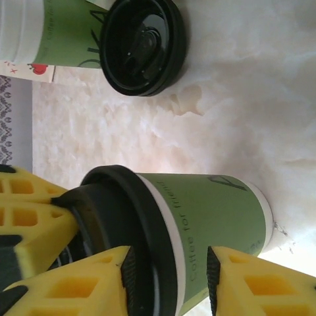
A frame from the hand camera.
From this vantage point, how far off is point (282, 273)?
around 6.7 centimetres
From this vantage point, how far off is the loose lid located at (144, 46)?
around 24.2 centimetres
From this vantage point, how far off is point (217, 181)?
around 15.6 centimetres
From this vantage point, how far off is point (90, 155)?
around 39.1 centimetres
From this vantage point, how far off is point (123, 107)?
around 31.5 centimetres
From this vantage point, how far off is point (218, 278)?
around 7.6 centimetres
